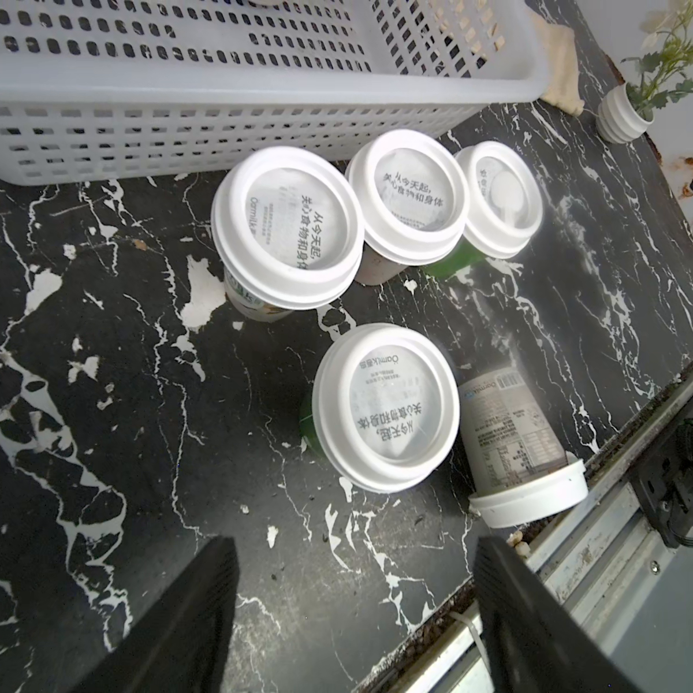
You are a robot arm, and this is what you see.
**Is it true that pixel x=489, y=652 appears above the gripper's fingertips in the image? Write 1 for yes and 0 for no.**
0.

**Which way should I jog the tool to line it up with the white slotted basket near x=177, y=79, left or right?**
I'd say left.

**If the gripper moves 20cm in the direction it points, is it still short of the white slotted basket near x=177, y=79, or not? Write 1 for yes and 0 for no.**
0

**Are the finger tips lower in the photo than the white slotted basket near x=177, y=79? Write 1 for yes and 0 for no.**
1.

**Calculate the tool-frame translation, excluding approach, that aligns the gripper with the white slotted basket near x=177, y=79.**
Move the gripper 6.3cm to the left and 10.2cm up.

